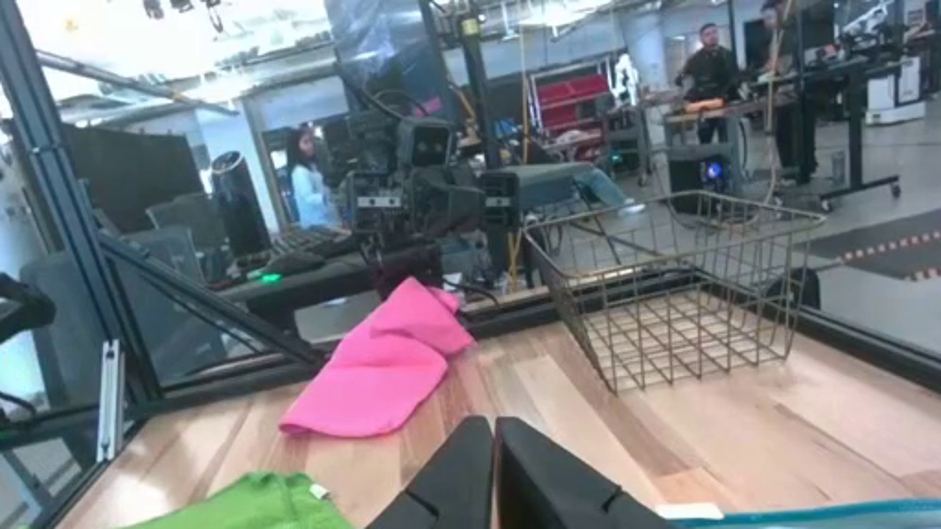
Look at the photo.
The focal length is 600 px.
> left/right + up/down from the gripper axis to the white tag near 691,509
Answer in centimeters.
You'd move 14.4 cm to the right and 16.8 cm down.
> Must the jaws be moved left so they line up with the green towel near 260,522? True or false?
true
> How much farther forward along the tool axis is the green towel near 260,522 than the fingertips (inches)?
It's 10.8 in.
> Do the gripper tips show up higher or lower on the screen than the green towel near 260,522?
The gripper tips are higher in the 2D image.
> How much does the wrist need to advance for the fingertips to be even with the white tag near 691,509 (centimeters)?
20.4 cm in the pointing direction.
